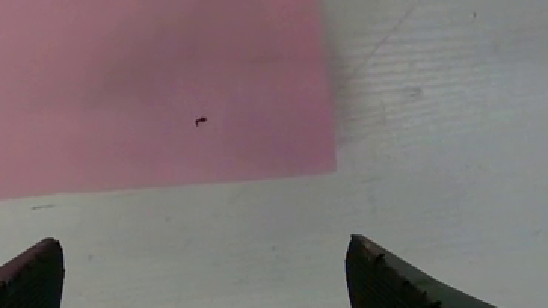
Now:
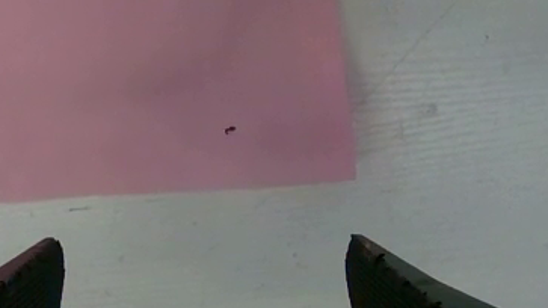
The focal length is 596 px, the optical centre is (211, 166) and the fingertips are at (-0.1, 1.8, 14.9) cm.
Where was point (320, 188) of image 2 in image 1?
[299, 179]
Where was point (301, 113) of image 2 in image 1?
[276, 101]
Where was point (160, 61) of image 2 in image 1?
[123, 47]
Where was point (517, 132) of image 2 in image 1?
[505, 115]
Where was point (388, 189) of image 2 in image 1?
[371, 178]
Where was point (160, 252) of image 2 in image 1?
[132, 250]
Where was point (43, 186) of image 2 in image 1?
[2, 184]
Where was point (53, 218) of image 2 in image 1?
[15, 217]
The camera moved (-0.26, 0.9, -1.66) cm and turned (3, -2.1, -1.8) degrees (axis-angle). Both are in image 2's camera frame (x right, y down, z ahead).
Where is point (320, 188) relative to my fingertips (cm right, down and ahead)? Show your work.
Match in image 1: (299, 179)
Lens distortion: small
Corrected for the turn = (299, 179) rotated by (-3, 2.1, 1.8) degrees = (321, 214)
Shift in y = 214 - 188 = 26 px
Pixels from centre = 214 - 166 = 48 px
Depth = (focal length × move down - pixels from centre × move ahead) / shift = (596 × 0.9 - 48 × (-1.66)) / 26 = (536.4 - (-79.68)) / 26 = 616.08 / 26 = 23.7 cm
Right of the camera = (x - centre x) × depth / focal length = (320 - 211) × 23.7 / 596 = 4.3 cm
Down from the camera = (y - centre y) × depth / focal length = (188 - 166) × 23.7 / 596 = 0.9 cm
From the fingertips = (right, down, depth) - fingertips = (4.3, 0.9, 23.7) - (-0.1, 1.8, 14.9) = (4.4, -0.9, 8.8) cm
Between the fingers? no
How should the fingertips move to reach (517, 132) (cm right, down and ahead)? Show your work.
Match in image 1: (505, 115)
Lens distortion: small
Corrected for the turn = (505, 115) rotated by (-3, 2.1, 1.8) degrees = (533, 155)
Shift in y = 155 - 132 = 23 px
Pixels from centre = 155 - 166 = -11 px
Depth = (focal length × move down - pixels from centre × move ahead) / shift = (596 × 0.9 - (-11) × (-1.66)) / 23 = (536.4 - 18.26) / 23 = 518.14 / 23 = 22.5 cm
Right of the camera = (x - centre x) × depth / focal length = (517 - 211) × 22.5 / 596 = 11.6 cm
Down from the camera = (y - centre y) × depth / focal length = (132 - 166) × 22.5 / 596 = -1.3 cm
From the fingertips = (right, down, depth) - fingertips = (11.6, -1.3, 22.5) - (-0.1, 1.8, 14.9) = (11.7, -3.1, 7.6) cm
Between the fingers? no
